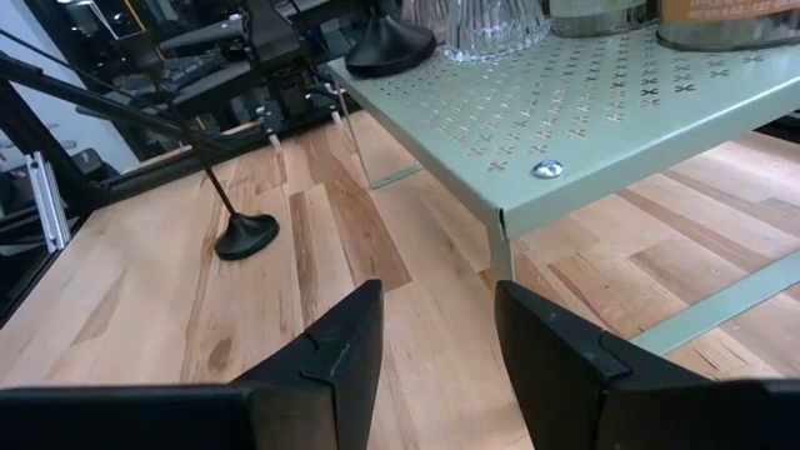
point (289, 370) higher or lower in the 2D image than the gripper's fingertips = lower
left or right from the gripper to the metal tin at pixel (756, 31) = right
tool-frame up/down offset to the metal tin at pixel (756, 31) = up 0.072 meters
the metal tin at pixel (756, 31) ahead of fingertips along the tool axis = 0.080 meters
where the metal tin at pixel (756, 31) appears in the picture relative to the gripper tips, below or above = above
